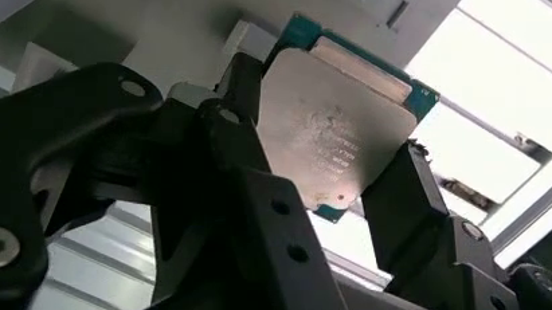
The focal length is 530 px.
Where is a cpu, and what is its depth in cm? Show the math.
Position in the image: (333, 134)
Endpoints: (261, 77), (389, 162)
Size in pixels = √((389 - 261)² + (162 - 77)²) = 154 px
Physical size ≈ 4.3 cm
Distance = focal length × physical size / size in pixels = 530 × 4.3 / 154 = 14.8 cm
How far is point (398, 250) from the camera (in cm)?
13.1
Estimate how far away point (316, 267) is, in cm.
7.7
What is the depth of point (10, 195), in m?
0.069
